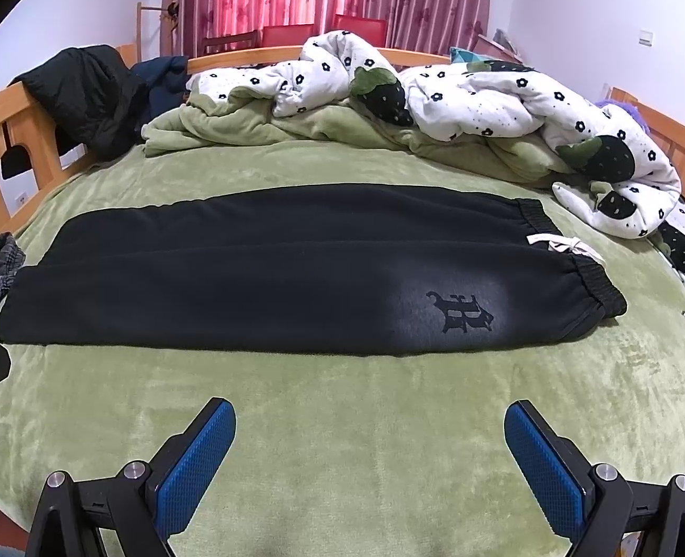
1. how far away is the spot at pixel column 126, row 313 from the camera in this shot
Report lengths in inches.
12.3 inches
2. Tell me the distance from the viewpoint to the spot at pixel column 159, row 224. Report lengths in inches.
18.3 inches
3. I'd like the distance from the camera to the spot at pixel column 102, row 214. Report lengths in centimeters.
48.3 centimeters
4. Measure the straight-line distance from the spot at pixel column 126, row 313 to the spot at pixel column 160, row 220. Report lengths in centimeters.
21.7 centimeters
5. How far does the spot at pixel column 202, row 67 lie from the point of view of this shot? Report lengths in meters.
0.858 meters
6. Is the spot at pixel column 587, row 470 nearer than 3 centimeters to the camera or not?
no
